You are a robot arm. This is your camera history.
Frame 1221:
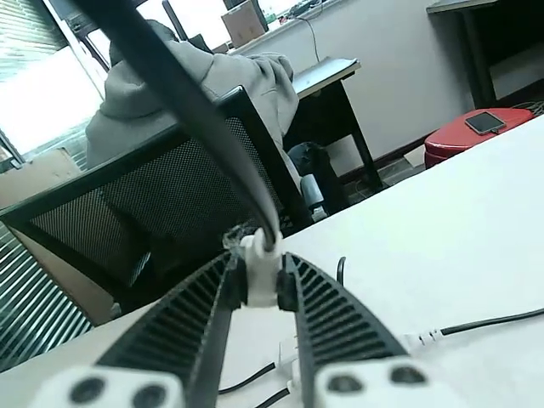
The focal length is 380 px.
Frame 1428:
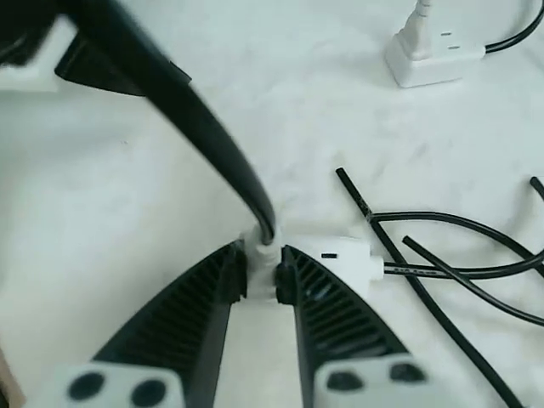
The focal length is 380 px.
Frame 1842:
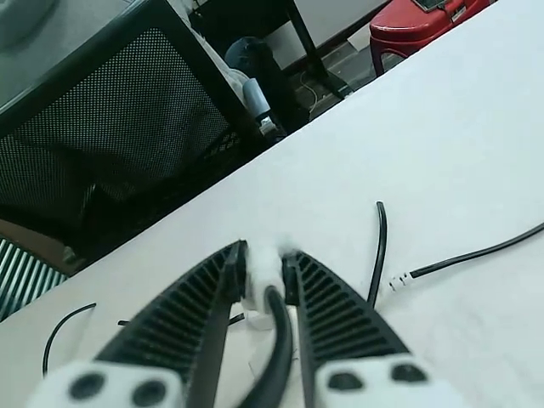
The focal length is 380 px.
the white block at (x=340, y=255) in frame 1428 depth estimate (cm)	19.0
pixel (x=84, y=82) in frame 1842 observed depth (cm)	49.3
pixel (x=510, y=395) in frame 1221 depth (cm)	21.3
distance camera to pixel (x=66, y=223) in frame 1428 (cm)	20.2
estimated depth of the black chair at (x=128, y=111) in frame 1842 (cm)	54.7
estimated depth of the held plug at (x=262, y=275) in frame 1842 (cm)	12.5
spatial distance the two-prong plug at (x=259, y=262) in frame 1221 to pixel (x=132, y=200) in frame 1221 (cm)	54.9
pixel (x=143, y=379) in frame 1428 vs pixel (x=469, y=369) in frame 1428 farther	pixel (x=469, y=369) in frame 1428
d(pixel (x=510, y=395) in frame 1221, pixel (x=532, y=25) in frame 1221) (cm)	170.9
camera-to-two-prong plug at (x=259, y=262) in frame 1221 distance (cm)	12.4
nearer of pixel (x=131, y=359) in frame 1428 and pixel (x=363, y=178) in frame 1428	pixel (x=131, y=359) in frame 1428
